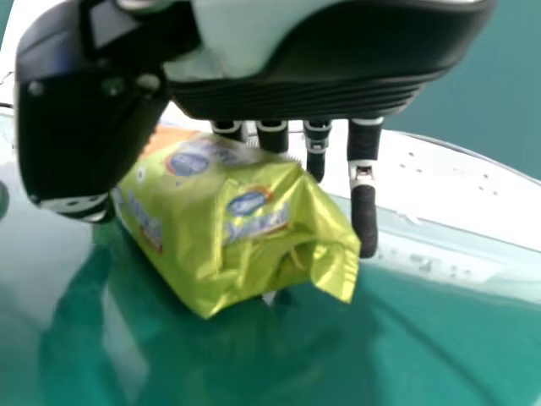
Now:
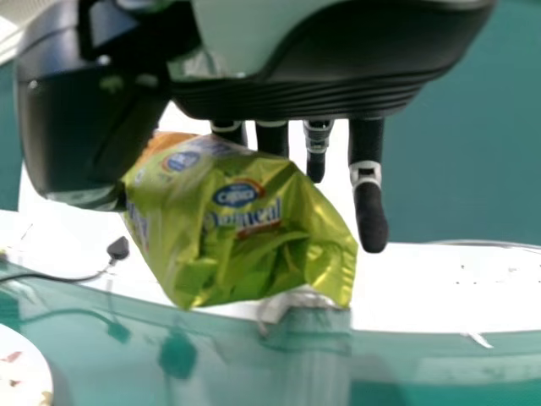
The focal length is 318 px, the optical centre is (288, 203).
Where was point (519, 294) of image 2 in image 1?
[459, 193]
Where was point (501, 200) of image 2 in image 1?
[463, 111]
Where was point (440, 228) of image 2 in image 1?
[400, 120]
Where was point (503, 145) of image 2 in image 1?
[477, 61]
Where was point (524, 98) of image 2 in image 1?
[509, 28]
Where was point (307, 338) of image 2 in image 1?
hidden
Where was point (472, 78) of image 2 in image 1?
out of view
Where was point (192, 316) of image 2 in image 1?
hidden
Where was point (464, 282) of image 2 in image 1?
[409, 168]
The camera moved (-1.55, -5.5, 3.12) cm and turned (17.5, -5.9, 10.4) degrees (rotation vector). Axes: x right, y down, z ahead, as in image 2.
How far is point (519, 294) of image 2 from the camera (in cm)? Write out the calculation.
Same point in image 1: (459, 193)
Lens distortion: too large to triangulate
Depth: about 31.8 cm
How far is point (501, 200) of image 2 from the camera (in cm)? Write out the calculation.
Same point in image 1: (463, 111)
Lens distortion: too large to triangulate
Depth: about 41.0 cm
